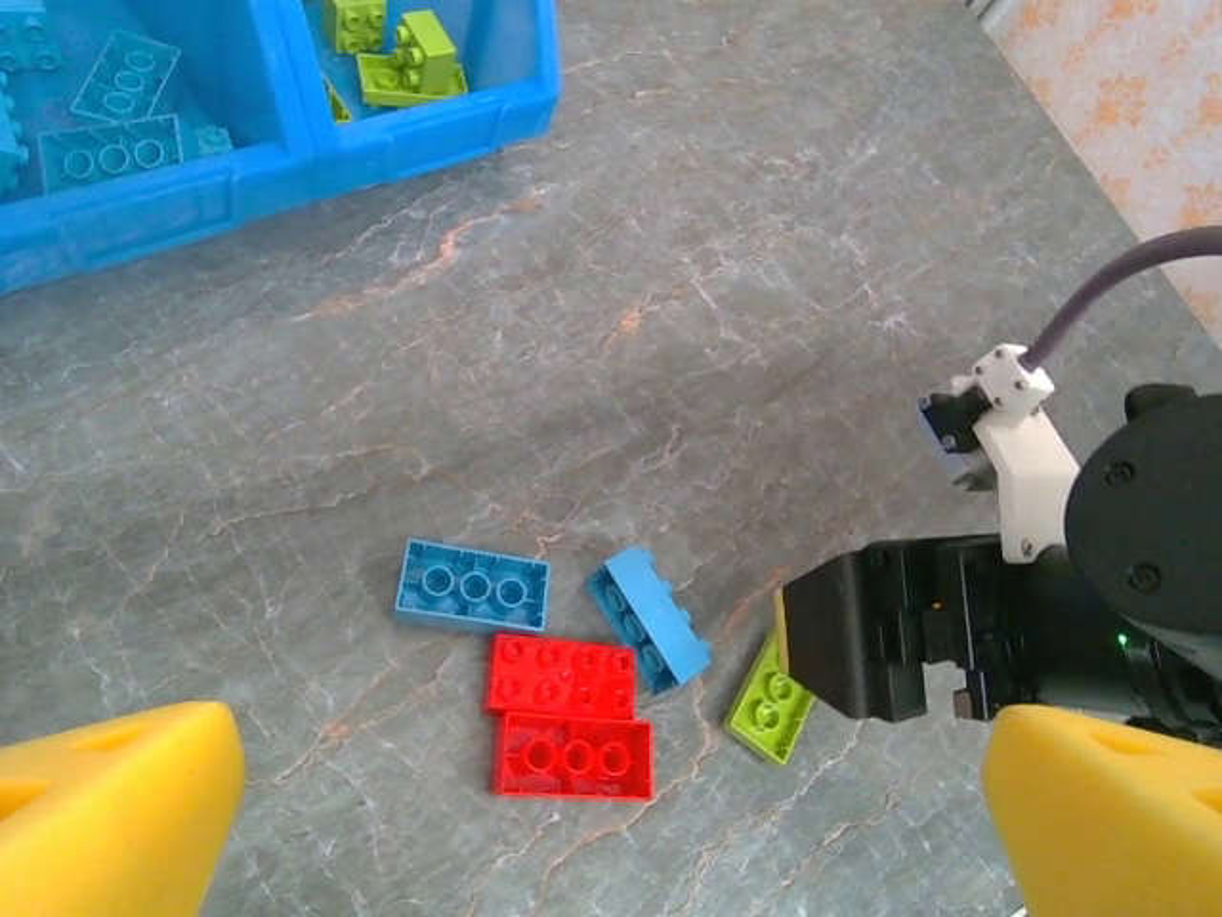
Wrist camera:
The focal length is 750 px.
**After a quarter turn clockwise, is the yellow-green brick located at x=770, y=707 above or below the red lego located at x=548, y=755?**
below

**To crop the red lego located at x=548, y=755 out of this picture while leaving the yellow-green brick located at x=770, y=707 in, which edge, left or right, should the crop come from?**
left

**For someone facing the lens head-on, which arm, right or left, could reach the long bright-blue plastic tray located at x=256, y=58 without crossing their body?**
right

